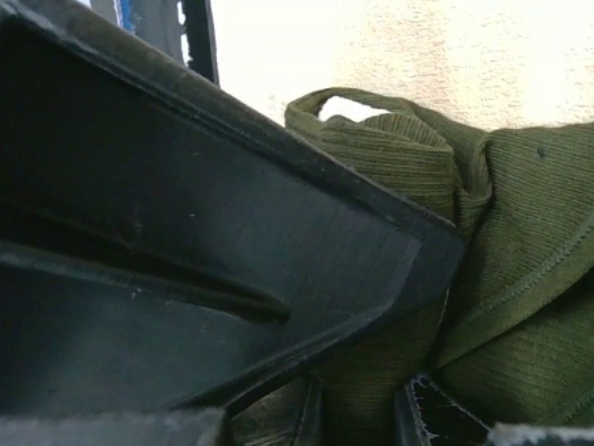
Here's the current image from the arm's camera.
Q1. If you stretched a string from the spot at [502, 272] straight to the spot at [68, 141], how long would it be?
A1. 77 mm

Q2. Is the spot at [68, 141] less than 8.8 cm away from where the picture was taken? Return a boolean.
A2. true

